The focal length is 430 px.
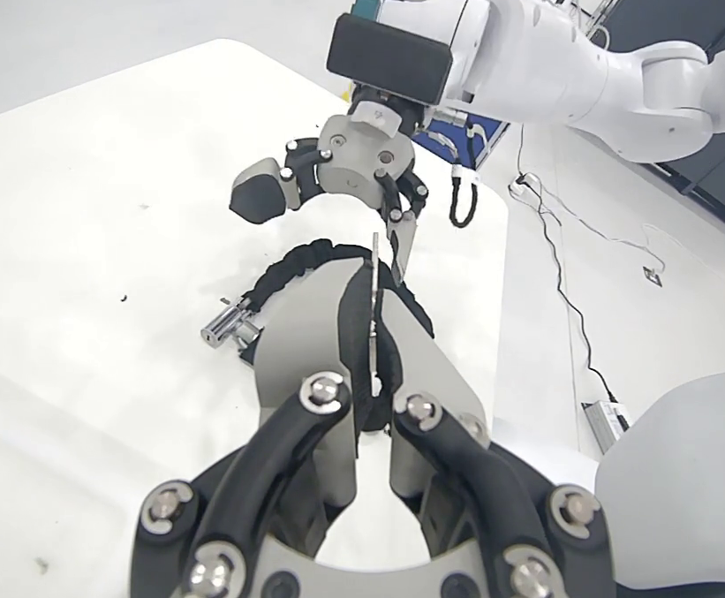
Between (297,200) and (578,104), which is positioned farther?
(578,104)

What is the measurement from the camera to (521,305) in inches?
67.90

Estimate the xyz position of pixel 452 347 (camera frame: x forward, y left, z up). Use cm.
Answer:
(47.6, -10.2, -5.5)

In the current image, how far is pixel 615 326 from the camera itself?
1.923 m

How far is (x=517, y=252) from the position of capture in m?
1.987

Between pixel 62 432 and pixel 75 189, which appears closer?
pixel 62 432

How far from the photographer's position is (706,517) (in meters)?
0.318

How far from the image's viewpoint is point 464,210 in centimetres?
68.6

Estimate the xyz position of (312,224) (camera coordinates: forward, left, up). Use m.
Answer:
(0.511, 0.061, 0.089)

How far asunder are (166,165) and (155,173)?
0.021 meters

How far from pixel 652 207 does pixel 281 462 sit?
401.2cm

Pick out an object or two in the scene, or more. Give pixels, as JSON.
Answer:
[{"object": "key", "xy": [374, 259]}]

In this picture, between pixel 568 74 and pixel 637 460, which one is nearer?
pixel 568 74

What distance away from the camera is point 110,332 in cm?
33.2

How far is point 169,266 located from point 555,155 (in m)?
3.265

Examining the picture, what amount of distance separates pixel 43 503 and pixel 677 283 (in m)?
3.171

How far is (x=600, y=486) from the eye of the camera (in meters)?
0.454

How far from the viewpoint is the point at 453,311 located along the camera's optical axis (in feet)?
1.692
